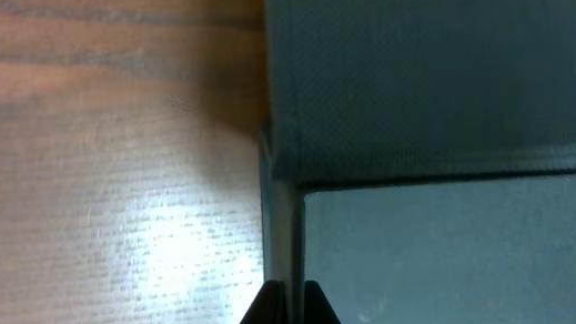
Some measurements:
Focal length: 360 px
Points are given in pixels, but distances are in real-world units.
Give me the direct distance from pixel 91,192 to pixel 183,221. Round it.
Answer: ~0.04 m
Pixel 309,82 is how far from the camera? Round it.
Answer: ~0.13 m
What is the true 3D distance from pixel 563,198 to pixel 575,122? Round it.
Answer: ~0.03 m
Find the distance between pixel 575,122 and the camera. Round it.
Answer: ~0.15 m
